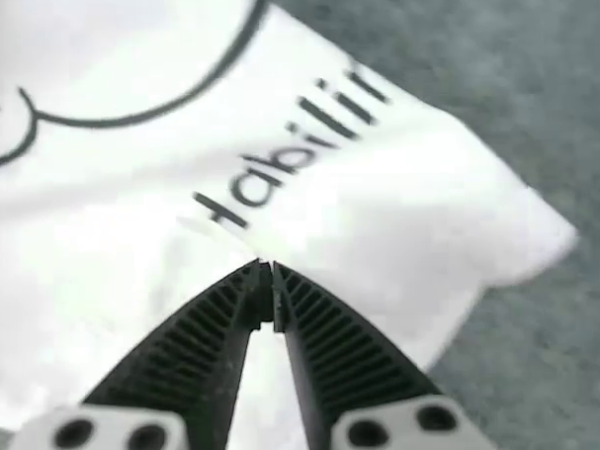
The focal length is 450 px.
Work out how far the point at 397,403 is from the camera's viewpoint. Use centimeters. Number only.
8
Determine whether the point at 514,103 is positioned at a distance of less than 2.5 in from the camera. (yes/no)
No
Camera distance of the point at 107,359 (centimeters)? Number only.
18
